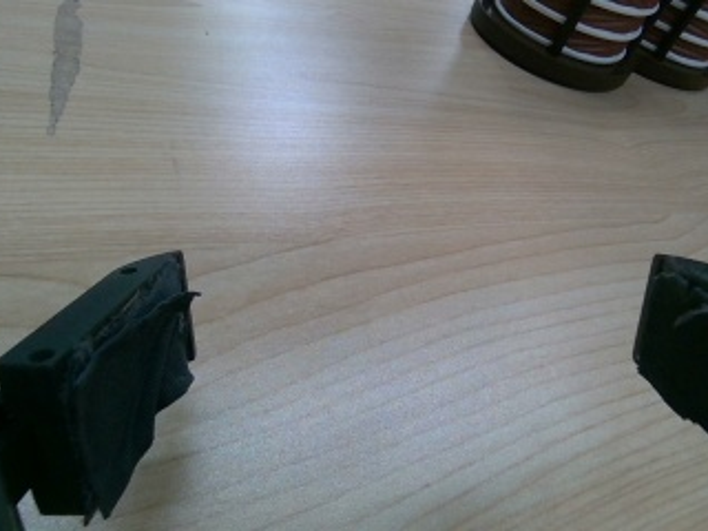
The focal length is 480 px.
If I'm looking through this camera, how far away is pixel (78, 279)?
12.4 cm.
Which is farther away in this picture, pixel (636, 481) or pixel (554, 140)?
Pixel (554, 140).
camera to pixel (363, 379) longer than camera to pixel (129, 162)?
No.
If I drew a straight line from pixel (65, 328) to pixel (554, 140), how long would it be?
22.6 cm.
